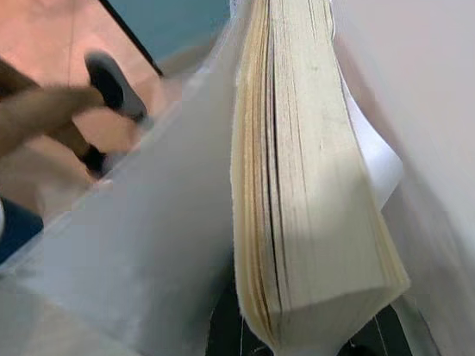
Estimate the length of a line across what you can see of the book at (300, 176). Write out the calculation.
Physical span ≈ 2.7 cm
Endpoints: (232, 196), (363, 159)
Span in pixels = sqrt((363 - 232)^2 + (196 - 159)^2) = 136 px
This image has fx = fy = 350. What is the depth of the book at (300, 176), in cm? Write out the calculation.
Depth = focal length * physical span / span in pixels = 350 * 2.7 / 136 = 6.9 cm
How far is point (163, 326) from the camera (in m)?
0.08
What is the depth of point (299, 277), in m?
0.06
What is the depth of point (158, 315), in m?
0.08
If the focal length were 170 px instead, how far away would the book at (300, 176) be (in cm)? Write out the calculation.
Depth = focal length * physical span / span in pixels = 170 * 2.7 / 136 = 3.4 cm
